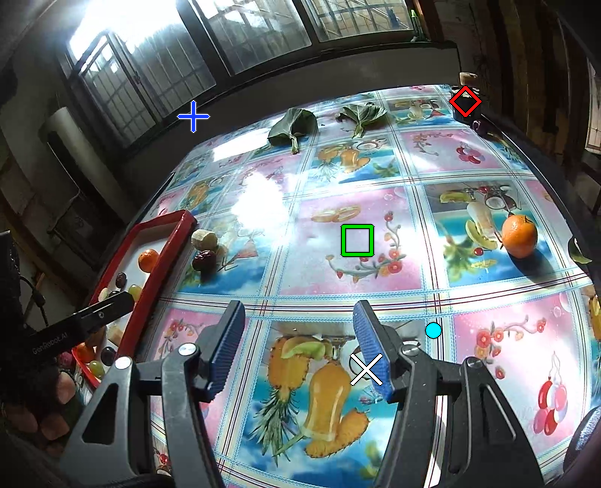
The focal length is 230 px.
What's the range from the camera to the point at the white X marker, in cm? Somewhere near 13.6 centimeters.
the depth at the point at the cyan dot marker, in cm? Its depth is about 13.3 centimeters.
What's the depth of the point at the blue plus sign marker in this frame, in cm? Looks like 120.6 centimeters.
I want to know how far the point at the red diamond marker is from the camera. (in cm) Roughly 24.5 centimeters from the viewpoint.
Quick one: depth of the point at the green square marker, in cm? It's about 21.0 centimeters away.
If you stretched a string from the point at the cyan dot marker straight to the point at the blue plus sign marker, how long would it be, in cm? About 159.7 centimeters.
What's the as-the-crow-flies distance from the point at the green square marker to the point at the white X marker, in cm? It comes to 11.6 centimeters.
